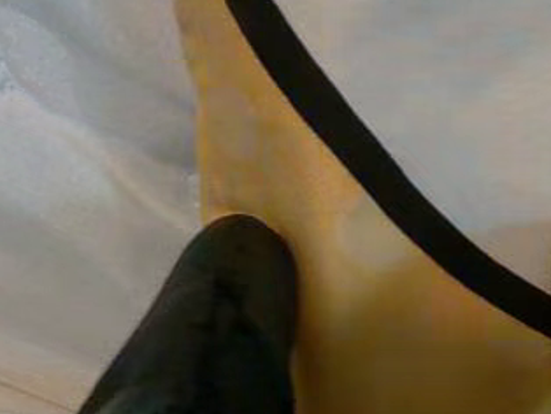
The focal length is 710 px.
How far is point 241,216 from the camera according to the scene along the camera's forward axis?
10.5 centimetres

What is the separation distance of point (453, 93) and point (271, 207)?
30mm

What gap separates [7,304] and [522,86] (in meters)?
0.098

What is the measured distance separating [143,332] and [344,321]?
1.24 inches

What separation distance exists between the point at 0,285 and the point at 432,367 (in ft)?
0.268

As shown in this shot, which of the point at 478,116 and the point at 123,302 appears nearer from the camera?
the point at 478,116

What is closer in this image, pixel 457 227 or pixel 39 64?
pixel 457 227

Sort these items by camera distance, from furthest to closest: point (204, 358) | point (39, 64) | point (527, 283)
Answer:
point (39, 64)
point (527, 283)
point (204, 358)

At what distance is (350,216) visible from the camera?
0.095 meters

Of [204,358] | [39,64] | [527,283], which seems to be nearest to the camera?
[204,358]

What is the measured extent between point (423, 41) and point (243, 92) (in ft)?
0.086

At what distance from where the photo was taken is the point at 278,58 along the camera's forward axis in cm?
9.6

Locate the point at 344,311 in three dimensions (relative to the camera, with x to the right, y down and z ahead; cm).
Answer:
(0.9, 1.4, 9.6)

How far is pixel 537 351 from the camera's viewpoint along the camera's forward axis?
9.3 cm

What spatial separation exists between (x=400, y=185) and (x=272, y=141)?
1.9 cm

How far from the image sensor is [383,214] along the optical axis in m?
0.094

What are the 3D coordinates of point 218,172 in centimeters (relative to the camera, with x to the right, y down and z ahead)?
(-0.9, -0.5, 11.2)

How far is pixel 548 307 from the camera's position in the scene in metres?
0.093

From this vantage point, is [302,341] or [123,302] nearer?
[302,341]

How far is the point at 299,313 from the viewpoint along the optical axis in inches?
3.82

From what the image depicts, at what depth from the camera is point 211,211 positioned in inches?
4.55

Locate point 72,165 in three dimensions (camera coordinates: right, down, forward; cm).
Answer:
(-3.4, -0.7, 12.5)

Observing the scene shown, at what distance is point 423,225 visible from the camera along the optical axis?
0.309ft
